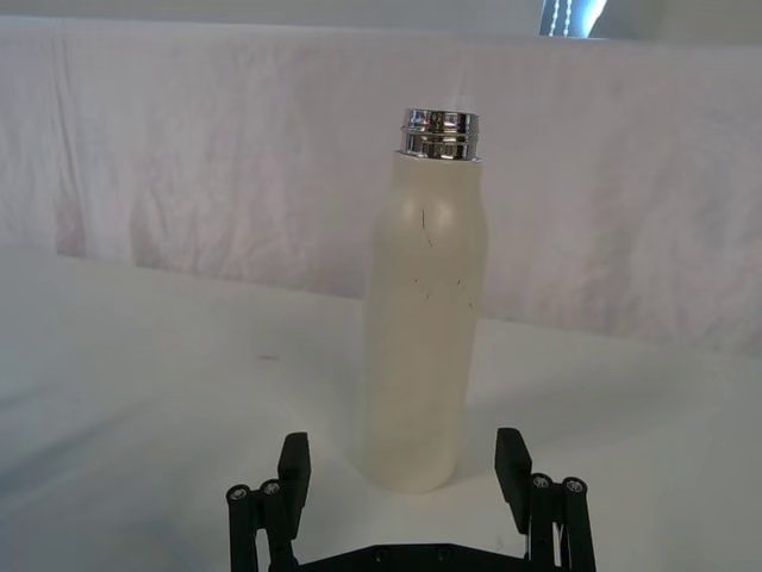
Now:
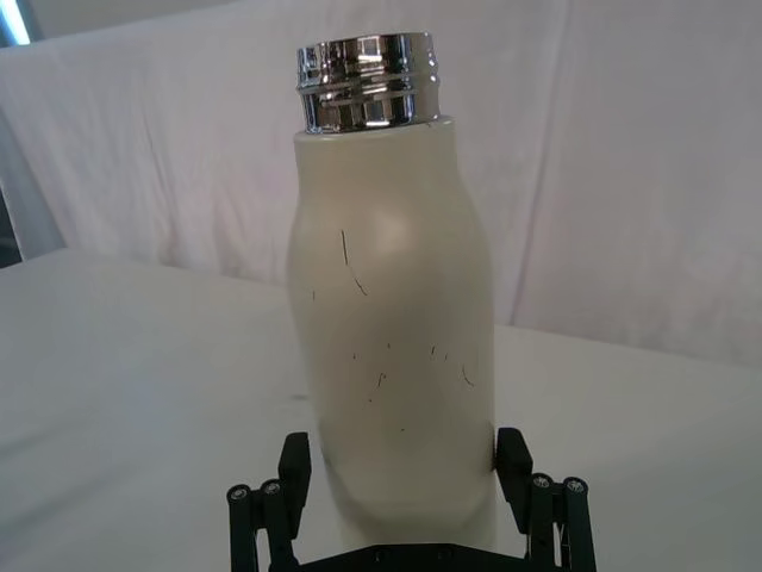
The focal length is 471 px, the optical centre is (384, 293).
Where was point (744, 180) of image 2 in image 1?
[567, 211]
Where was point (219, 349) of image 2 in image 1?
[171, 328]
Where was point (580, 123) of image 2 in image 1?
hidden
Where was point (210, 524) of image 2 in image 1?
[224, 442]
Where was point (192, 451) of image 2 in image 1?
[183, 399]
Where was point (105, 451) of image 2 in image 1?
[97, 404]
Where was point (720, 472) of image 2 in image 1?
[559, 389]
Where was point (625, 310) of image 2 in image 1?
[494, 299]
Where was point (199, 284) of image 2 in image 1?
[122, 276]
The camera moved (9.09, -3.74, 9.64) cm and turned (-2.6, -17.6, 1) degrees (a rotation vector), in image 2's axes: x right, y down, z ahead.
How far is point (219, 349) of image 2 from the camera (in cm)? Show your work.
Same point in image 1: (171, 328)
Lens distortion: small
Without the rotation = (171, 328) rotated by (2.6, 17.6, -1) degrees = (329, 307)
Shift in x = 329 - 219 = 110 px
Pixels from centre = 329 - 384 = -55 px
Depth = (focal length × move right - pixels from centre × move ahead) / shift = (471 × 9.09 - (-55) × 9.64) / 110 = (4281.39 - (-530.2)) / 110 = 4811.59 / 110 = 43.7 cm
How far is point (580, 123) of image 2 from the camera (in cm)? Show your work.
Same point in image 1: hidden, so can't triangulate
Estimated depth ≈ 38.6 cm
